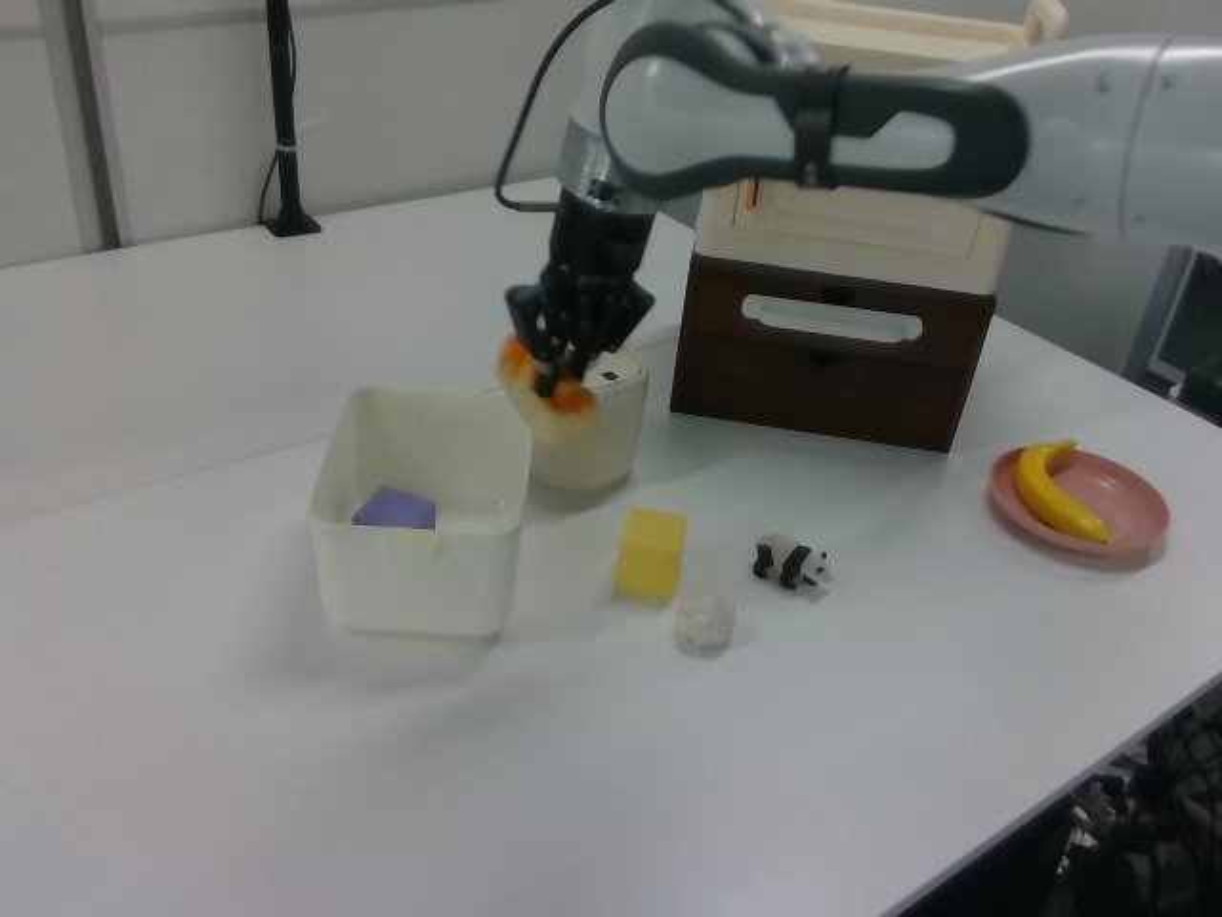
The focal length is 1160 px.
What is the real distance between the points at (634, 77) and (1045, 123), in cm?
23.1
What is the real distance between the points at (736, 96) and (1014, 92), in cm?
15.1
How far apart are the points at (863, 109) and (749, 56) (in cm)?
10.4
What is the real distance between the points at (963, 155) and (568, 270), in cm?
34.0
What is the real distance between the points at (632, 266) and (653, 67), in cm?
21.8
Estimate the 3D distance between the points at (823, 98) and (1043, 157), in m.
0.122
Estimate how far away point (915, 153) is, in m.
0.632
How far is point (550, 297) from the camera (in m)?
0.889
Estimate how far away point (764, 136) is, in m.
0.665
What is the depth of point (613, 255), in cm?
86.3
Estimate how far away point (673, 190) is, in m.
0.712
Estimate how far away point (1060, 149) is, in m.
0.619
